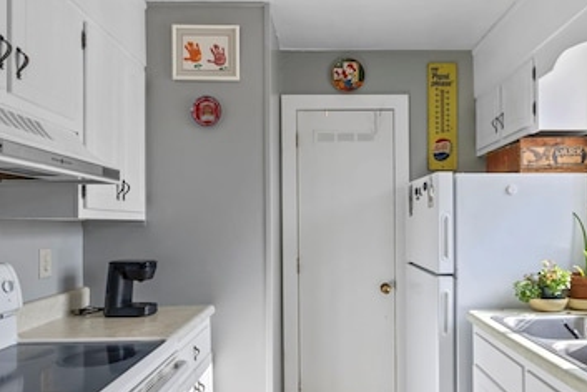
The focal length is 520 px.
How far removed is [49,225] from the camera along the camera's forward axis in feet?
7.98

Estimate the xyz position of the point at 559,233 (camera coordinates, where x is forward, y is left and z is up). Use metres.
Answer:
(2.33, -1.26, -0.18)

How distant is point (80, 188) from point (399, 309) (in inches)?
81.7

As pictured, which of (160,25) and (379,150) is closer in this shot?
(160,25)

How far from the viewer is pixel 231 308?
8.65 ft

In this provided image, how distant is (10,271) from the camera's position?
1932 millimetres

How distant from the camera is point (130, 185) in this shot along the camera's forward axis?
2515mm

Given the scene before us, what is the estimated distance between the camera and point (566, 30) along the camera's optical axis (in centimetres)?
213

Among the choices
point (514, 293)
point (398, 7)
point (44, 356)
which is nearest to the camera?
point (44, 356)

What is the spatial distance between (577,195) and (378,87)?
4.91ft

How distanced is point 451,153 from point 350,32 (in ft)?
3.28

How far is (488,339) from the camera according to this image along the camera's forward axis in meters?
2.04

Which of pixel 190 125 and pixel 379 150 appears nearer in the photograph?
pixel 190 125

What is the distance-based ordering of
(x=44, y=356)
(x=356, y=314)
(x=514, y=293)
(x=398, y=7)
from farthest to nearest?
(x=356, y=314) > (x=398, y=7) > (x=514, y=293) > (x=44, y=356)

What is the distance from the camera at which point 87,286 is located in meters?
2.69

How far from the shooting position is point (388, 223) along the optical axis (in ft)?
10.9

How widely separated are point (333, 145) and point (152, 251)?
52.6 inches

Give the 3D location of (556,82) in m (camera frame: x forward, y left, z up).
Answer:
(2.38, -1.25, 0.54)

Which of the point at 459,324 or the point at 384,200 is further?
the point at 384,200

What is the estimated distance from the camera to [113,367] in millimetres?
1585

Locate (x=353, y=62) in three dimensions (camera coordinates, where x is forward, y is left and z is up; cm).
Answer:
(340, -40, 86)

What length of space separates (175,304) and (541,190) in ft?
6.15

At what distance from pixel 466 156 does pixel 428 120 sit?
1.14 feet
